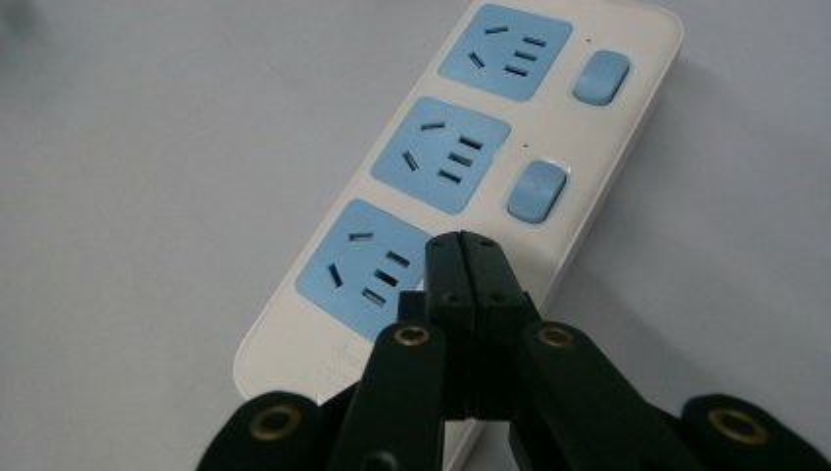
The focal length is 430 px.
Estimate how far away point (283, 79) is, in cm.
20.2
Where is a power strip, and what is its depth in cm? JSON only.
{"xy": [494, 161], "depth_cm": 12.5}
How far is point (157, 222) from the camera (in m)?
0.191
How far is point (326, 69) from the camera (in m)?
0.197
